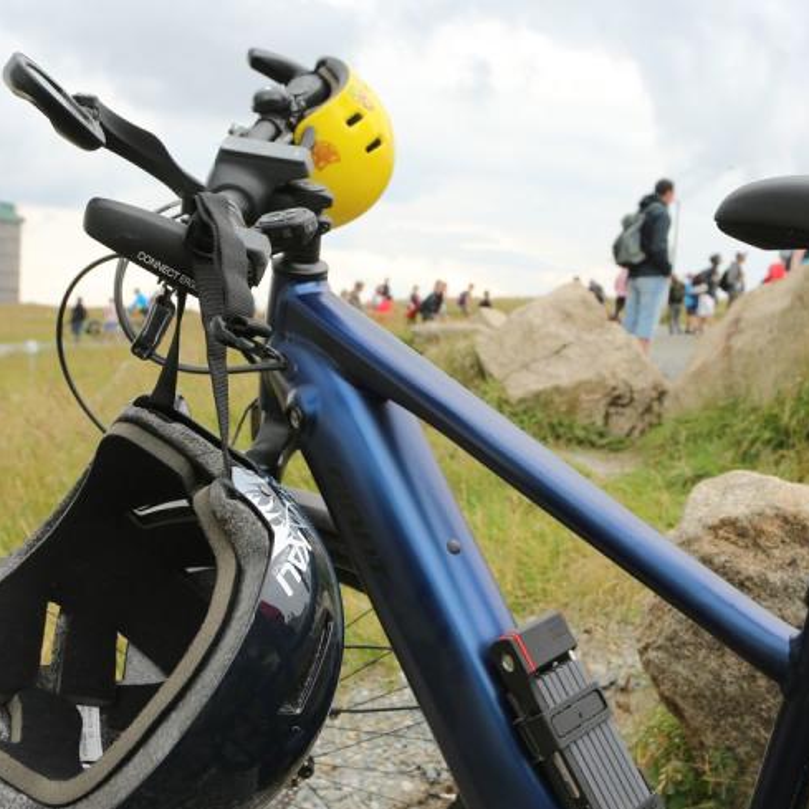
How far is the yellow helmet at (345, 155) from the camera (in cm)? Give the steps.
Endpoints: (316, 70), (371, 209)
True span ≈ 27.2 cm
Apparent span = sqrt((371 - 316)^2 + (209 - 70)^2) = 149 px
Focal length ≈ 990 px
Distance = focal length * true span / apparent span = 990 * 27.2 / 149 = 180.7 cm
